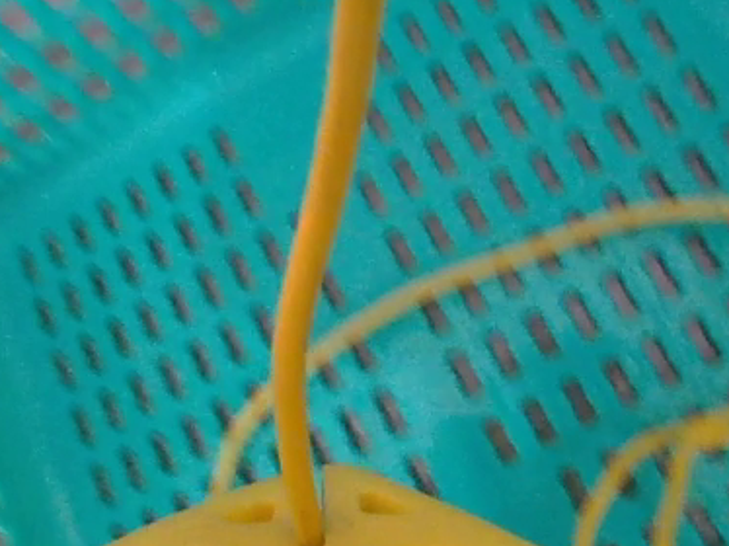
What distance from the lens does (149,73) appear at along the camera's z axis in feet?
0.599

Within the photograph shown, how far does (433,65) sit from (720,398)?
9.3 centimetres

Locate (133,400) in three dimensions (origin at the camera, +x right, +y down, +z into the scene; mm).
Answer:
(-56, 31, 184)

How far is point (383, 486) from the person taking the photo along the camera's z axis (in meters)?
0.086

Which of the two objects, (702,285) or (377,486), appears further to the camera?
(702,285)

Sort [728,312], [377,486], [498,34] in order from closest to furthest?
[377,486] → [728,312] → [498,34]

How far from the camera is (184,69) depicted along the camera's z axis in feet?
0.612

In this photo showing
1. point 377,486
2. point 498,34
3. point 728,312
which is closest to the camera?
point 377,486

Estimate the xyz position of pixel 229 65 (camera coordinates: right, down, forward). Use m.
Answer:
(-0.035, -0.053, 0.190)

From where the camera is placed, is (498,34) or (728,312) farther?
(498,34)

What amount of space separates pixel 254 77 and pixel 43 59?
1.98 inches

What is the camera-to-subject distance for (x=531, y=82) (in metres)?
0.171

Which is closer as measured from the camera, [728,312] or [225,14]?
[728,312]

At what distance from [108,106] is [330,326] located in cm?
7.9

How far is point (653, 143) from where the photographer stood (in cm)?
16.1

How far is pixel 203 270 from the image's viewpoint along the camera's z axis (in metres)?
0.186

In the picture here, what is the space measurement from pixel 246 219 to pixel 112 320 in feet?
0.141

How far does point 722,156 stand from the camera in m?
0.156

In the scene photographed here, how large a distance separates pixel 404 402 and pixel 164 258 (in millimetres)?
71

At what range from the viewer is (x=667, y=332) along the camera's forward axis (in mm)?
156

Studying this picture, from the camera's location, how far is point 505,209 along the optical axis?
168 mm

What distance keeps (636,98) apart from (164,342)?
0.397ft

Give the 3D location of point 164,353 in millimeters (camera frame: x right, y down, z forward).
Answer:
(-48, 19, 183)
